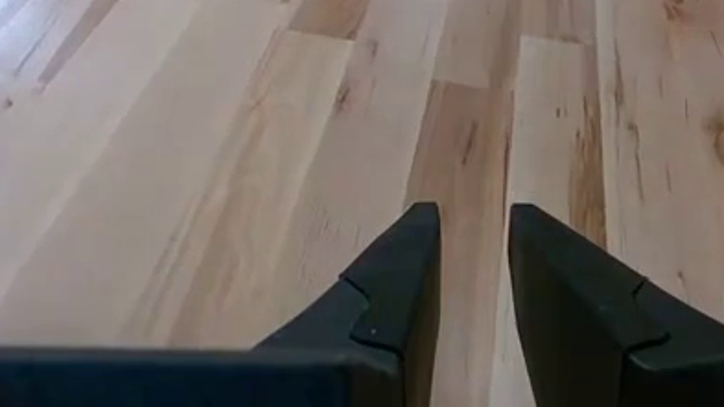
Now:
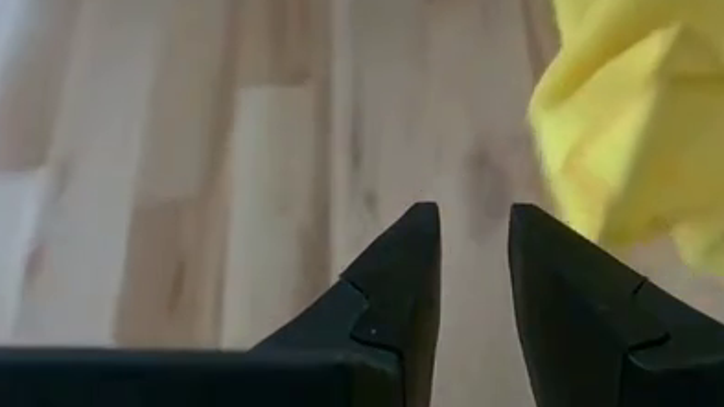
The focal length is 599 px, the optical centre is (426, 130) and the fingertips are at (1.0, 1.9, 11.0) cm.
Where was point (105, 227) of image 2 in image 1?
[407, 91]
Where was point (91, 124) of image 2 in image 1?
[395, 23]
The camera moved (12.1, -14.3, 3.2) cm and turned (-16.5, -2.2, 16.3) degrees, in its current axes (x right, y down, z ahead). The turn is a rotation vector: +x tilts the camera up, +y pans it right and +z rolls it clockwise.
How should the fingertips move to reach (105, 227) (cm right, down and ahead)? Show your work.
In image 1: (407, 91)
Lens distortion: small
Corrected for the turn = (407, 91) rotated by (16.5, 2.2, -16.3) degrees = (393, -84)
Parallax in y = -84 − 227 = -311 px
Pixels from centre = -84 − 130 = -214 px
Depth = (focal length × move down − pixels from centre × move ahead) ÷ parallax = (599 × (-14.3) − (-214) × 3.2) ÷ (-311) = (-8565.7 − (-684.8)) ÷ (-311) = -7880.9 ÷ (-311) = 25.3 cm
Right of the camera = (x − centre x) × depth ÷ focal length = (105 − 426) × 25.3 ÷ 599 = -13.6 cm
Down from the camera = (y − centre y) × depth ÷ focal length = (227 − 130) × 25.3 ÷ 599 = 4.1 cm
Offset = (right, down, depth) − fingertips = (-13.6, 4.1, 25.3) − (1.0, 1.9, 11.0) = (-14.6, 2.2, 14.3) cm
Would the fingertips close on that exact spot? no
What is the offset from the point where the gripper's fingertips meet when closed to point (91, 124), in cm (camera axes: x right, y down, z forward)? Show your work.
In image 1: (395, 23)
Lens distortion: small
Corrected for the turn = (395, 23) rotated by (16.5, 2.2, -16.3) degrees = (358, -156)
Parallax in y = -156 − 124 = -280 px
Pixels from centre = -156 − 130 = -286 px
Depth = (focal length × move down − pixels from centre × move ahead) ÷ parallax = (599 × (-14.3) − (-286) × 3.2) ÷ (-280) = (-8565.7 − (-915.2)) ÷ (-280) = -7650.5 ÷ (-280) = 27.3 cm
Right of the camera ≈ -15.4 cm
Down from the camera ≈ -0.3 cm
Offset = (right, down, depth) − fingertips = (-15.4, -0.3, 27.3) − (1.0, 1.9, 11.0) = (-16.4, -2.2, 16.3) cm
Would the fingertips close on that exact spot? no
